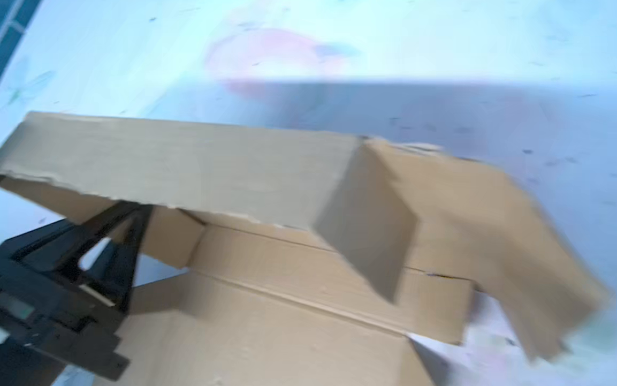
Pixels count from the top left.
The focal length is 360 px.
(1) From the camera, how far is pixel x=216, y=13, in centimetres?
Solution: It's roughly 43.6 cm from the lens.
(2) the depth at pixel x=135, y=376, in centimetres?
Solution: Looks like 30.3 cm.
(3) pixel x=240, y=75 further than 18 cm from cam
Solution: yes
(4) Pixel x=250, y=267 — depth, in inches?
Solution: The camera is 11.4 in from pixel x=250, y=267.
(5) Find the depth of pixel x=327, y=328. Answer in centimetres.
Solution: 24.4 cm, roughly.
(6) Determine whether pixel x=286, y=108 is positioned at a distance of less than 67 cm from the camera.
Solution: yes
